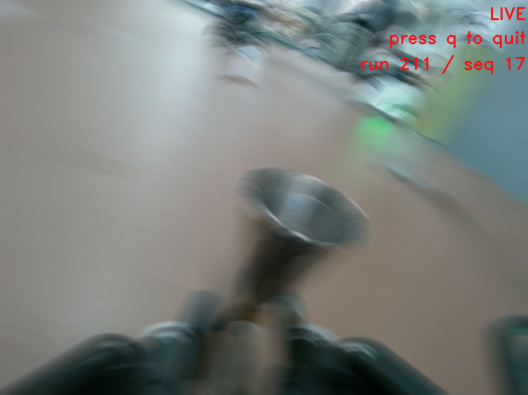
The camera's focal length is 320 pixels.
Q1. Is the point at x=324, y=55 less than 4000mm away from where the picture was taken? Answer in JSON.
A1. {"value": true}

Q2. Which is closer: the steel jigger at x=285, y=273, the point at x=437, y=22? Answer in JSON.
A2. {"value": "steel jigger at x=285, y=273"}

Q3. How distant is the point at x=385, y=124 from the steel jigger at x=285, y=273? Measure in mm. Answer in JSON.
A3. {"value_mm": 959}

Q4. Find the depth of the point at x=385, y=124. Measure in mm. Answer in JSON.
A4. {"value_mm": 970}

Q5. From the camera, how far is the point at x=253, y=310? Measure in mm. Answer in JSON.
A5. {"value_mm": 147}

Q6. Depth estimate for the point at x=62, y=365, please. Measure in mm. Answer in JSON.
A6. {"value_mm": 99}

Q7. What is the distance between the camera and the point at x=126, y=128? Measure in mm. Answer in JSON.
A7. {"value_mm": 359}

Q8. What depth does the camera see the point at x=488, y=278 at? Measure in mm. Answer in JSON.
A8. {"value_mm": 401}

